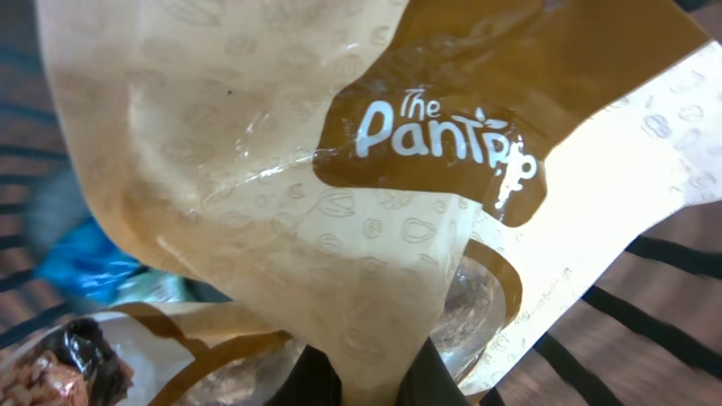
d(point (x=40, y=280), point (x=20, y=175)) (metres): 0.083
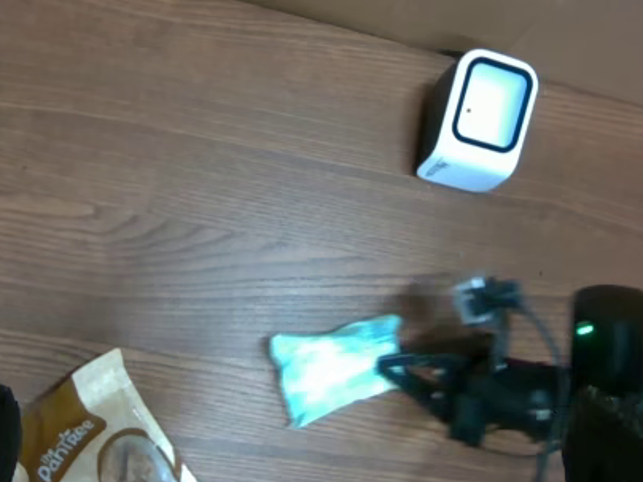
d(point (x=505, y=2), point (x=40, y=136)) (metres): 0.477
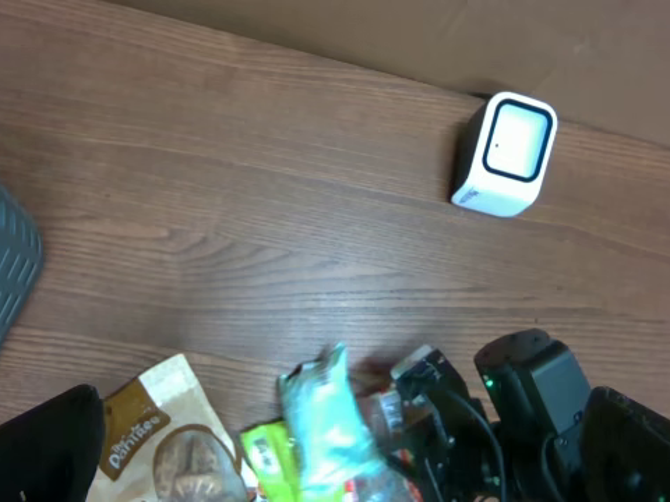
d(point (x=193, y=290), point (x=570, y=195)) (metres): 0.495
